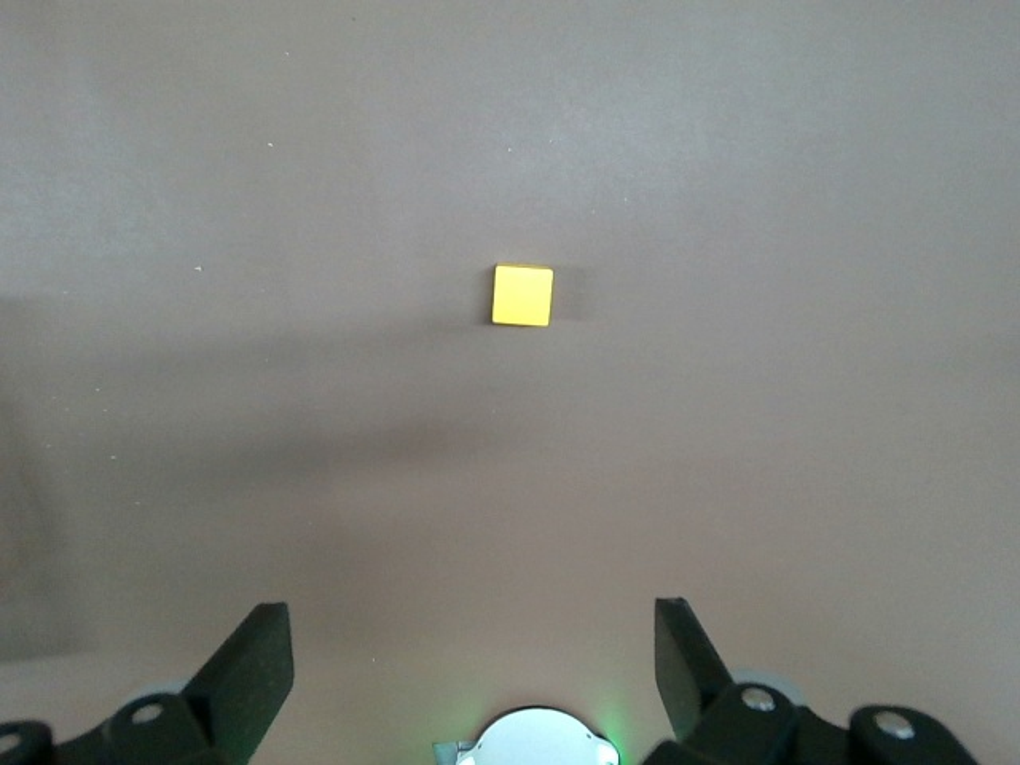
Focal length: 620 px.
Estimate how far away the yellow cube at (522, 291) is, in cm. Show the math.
Actual size: about 5.2 cm
Endpoints: (520, 326), (524, 266)
Apparent size = sqrt((524 - 520)^2 + (326 - 266)^2) = 60 px
Distance = focal length * actual size / apparent size = 620 * 5.2 / 60 = 53.7 cm
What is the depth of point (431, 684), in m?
0.691
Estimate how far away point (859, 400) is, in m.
0.610
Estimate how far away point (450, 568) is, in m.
0.653
